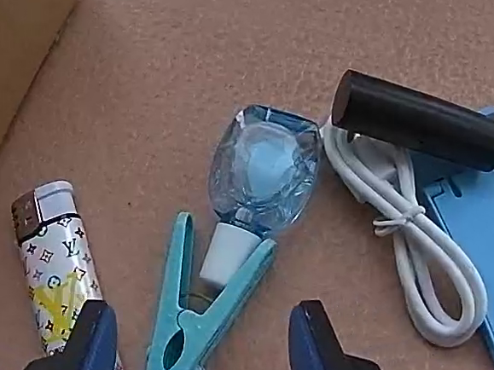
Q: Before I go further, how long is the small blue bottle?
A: approximately 0.048 m
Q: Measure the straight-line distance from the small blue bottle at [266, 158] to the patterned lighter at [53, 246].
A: approximately 0.071 m
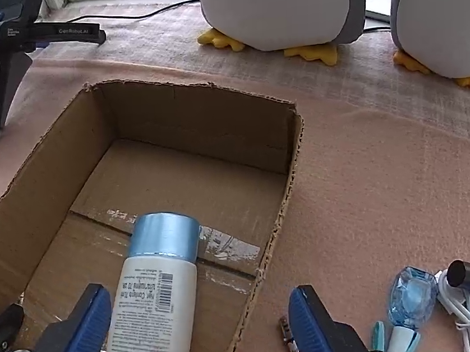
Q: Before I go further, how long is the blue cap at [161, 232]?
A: approximately 0.041 m
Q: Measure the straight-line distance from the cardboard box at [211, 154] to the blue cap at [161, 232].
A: approximately 0.086 m
